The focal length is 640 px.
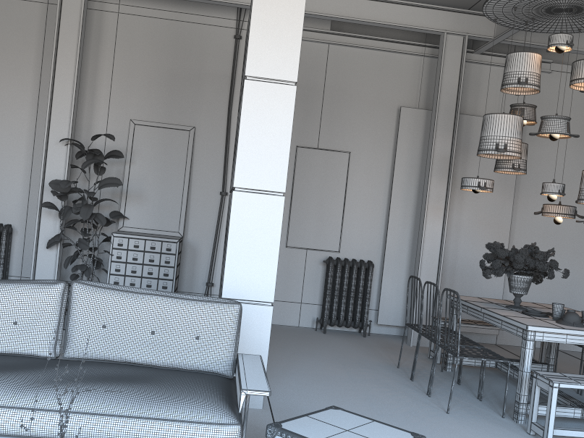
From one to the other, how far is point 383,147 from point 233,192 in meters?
4.21

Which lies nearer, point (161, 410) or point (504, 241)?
point (161, 410)

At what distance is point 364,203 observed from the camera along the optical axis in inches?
335

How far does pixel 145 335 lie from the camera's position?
3.71m

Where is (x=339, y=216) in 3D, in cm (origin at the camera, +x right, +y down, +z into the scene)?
(63, -4, 846)

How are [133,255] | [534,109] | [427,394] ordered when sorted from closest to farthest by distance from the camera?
[427,394]
[534,109]
[133,255]

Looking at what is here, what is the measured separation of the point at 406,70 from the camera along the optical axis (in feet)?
28.0

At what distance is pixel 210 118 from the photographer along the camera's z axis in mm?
8263

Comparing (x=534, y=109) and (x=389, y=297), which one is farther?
(x=389, y=297)

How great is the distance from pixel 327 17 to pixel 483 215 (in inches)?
128

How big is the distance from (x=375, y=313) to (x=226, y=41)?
4.05 meters

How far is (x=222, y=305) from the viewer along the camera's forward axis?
149 inches

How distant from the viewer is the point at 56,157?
7.44m

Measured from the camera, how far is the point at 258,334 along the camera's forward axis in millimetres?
4753

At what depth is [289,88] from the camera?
4.74m

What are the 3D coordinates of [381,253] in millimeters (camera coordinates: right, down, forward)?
(1182, 453, 8548)

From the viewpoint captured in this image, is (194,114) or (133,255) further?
(194,114)

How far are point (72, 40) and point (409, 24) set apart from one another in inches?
158

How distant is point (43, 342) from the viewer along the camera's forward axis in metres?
3.60

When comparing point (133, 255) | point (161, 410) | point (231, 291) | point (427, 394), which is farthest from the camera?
point (133, 255)

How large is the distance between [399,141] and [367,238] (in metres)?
1.33

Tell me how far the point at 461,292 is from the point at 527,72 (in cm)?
357

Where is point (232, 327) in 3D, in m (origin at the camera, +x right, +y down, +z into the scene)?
(-0.35, 0.64, 3.76)
